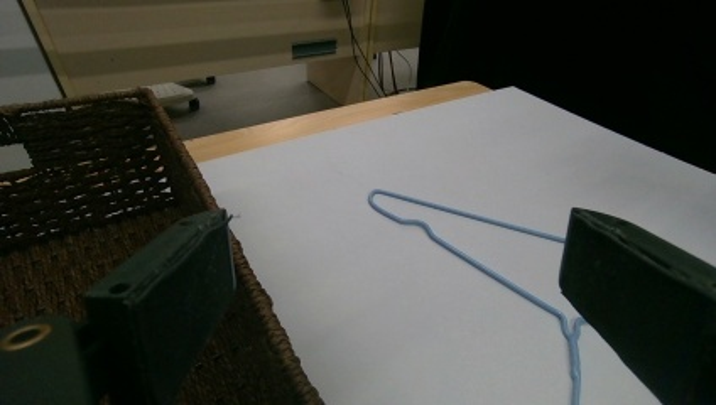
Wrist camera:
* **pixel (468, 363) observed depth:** 0.258 meters
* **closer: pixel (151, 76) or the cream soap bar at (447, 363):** not in this picture
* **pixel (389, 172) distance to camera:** 0.437 meters
